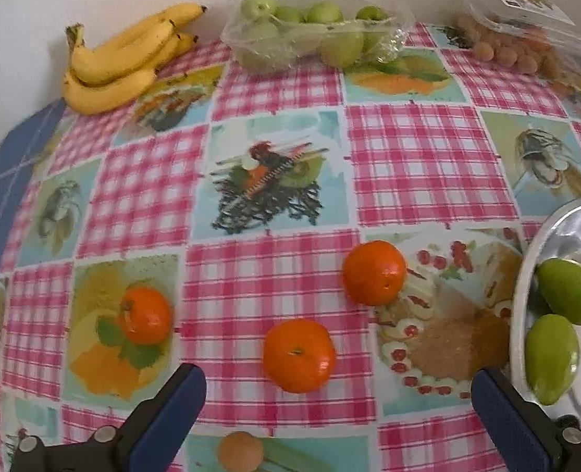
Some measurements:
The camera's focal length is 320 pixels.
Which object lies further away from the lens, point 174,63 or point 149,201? Point 174,63.
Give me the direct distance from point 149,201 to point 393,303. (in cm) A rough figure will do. Approx. 21 cm.
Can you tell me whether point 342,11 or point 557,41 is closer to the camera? Point 557,41.
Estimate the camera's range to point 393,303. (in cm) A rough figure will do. Approx. 18 cm.
